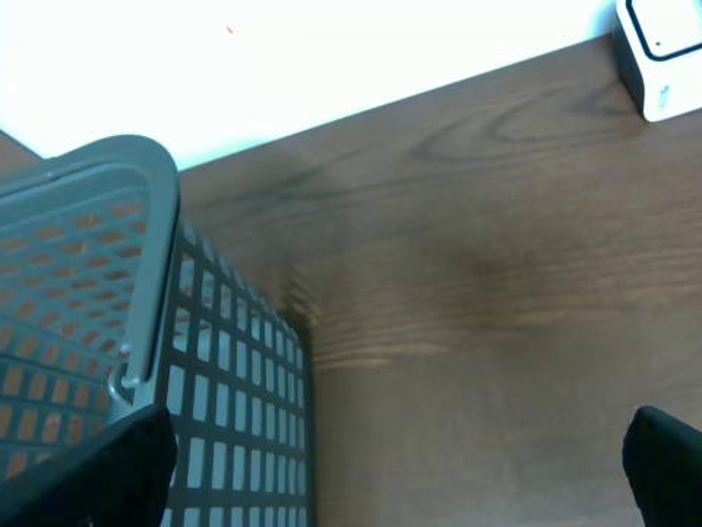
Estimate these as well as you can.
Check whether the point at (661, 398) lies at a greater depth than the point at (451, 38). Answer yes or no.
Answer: No
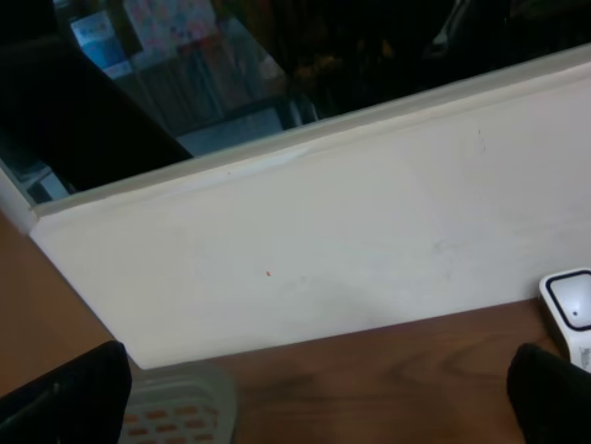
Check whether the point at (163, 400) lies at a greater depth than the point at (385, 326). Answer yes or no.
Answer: No
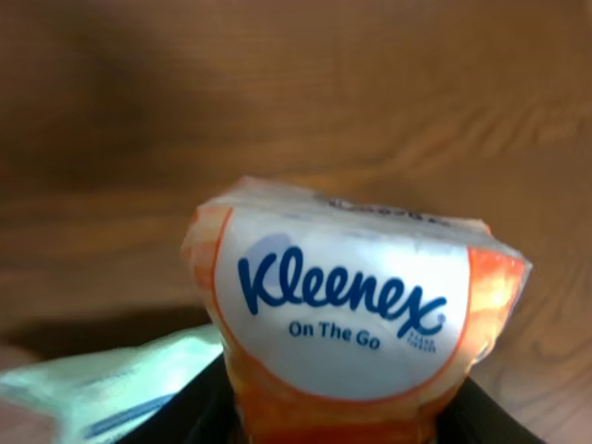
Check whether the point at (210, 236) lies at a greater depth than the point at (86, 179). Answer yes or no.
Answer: No
